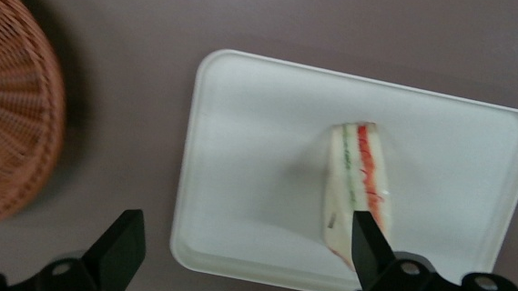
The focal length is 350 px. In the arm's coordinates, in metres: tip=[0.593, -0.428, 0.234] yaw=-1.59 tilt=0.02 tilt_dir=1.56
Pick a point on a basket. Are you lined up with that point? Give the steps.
Basket: at (15, 97)
Going straight down, the gripper lands at: (268, 114)
Error right in the image ≈ -0.271 m
Error up in the image ≈ 0.024 m
Image right, in the arm's axes = (cos(yaw), sin(yaw)) = (cos(-1.59), sin(-1.59)) = (-0.019, -1.000)
Image up, in the arm's axes = (-sin(yaw), cos(yaw)) = (1.000, -0.019)
Move = error right · image right + error up · image up = -0.271 · (-0.019, -1.000) + 0.024 · (1.000, -0.019) = (0.029, 0.271) m
Goal = tip + move = (0.593, -0.428) + (0.029, 0.271) = (0.622, -0.157) m
Length of the move = √(0.029² + 0.271²) = 0.273 m
Lined up (within 0.02 m)? 0.273 ≥ 0.02, so no
